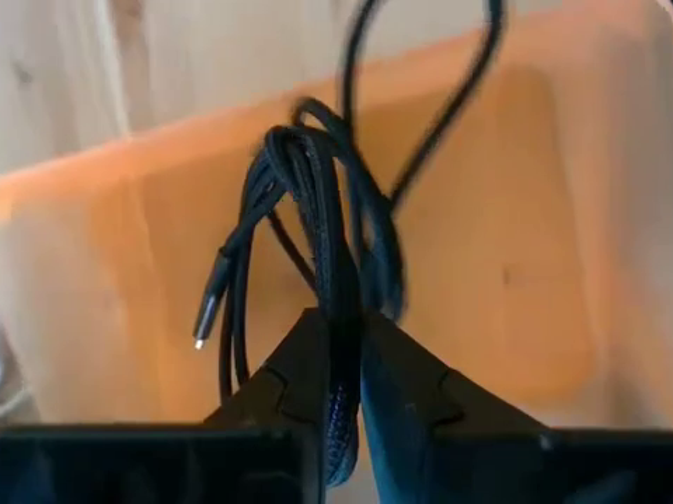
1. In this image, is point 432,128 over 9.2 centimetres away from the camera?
yes
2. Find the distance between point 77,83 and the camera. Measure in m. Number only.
0.209
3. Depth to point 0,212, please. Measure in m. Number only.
0.219
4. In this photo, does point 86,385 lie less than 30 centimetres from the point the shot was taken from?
yes
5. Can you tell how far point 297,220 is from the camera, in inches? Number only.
8.7
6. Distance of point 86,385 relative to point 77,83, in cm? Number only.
16.0
